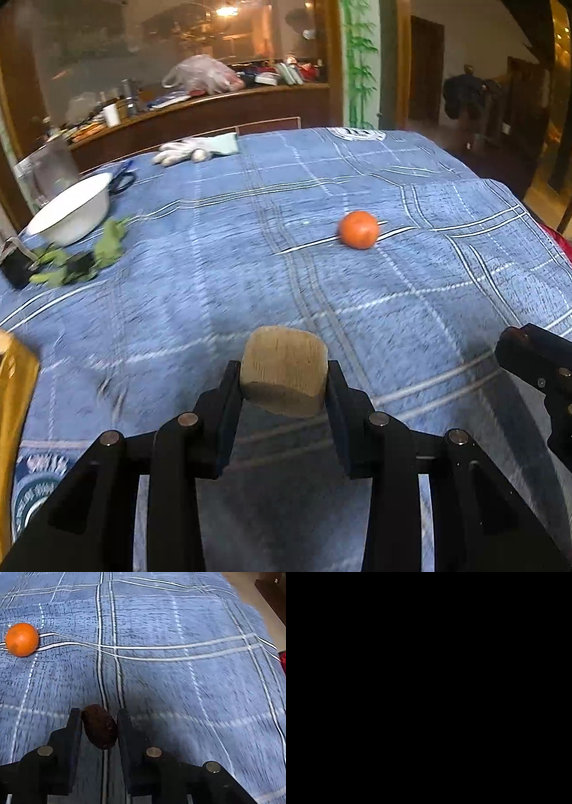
Distance from the blue checked cloth at (x=164, y=608) to the orange at (x=22, y=639)?
A. 10 cm
B. 16 cm
B. 16 cm
How far from the camera would you say the spot at pixel (x=45, y=639) is?
A. 18 cm
B. 32 cm
A. 18 cm
Estimate the camera's range to the orange at (x=22, y=639).
A. 31 cm
B. 15 cm
C. 22 cm
D. 44 cm
B. 15 cm
The blue checked cloth at (x=164, y=608) closer than 10 cm to the lens?
A. Yes
B. No
B. No
Which one is farther, camera-wise: the spot at pixel (x=105, y=585) or the spot at pixel (x=238, y=645)?
A. the spot at pixel (x=238, y=645)
B. the spot at pixel (x=105, y=585)
B. the spot at pixel (x=105, y=585)
Next: depth of the spot at pixel (x=34, y=657) minus depth of the spot at pixel (x=189, y=741).
A. 7 cm
B. 3 cm
C. 2 cm
B. 3 cm
